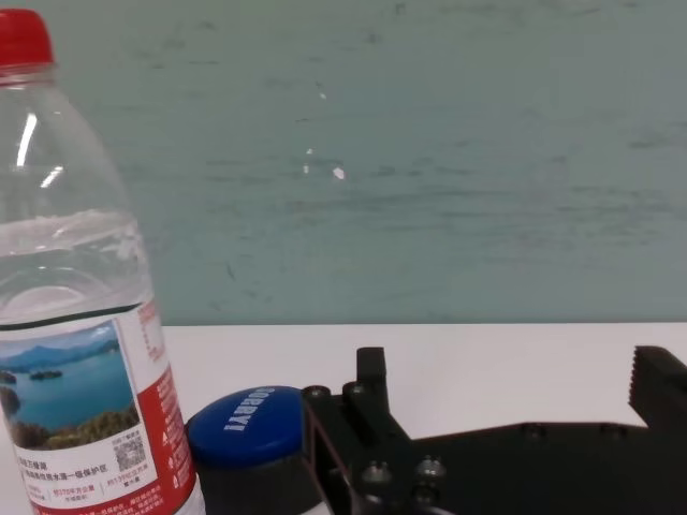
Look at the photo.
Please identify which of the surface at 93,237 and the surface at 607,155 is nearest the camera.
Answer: It looks like the surface at 93,237 is nearer.
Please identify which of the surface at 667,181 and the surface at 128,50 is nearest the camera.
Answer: It looks like the surface at 667,181 is nearer.
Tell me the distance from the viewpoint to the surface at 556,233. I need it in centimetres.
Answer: It's 46.7 cm away.
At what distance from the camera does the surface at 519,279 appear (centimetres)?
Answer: The surface at 519,279 sits about 48.6 cm away.
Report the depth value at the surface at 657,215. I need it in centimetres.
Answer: 44.4 cm, roughly.
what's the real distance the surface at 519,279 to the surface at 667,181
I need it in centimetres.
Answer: Looks like 11.9 cm.
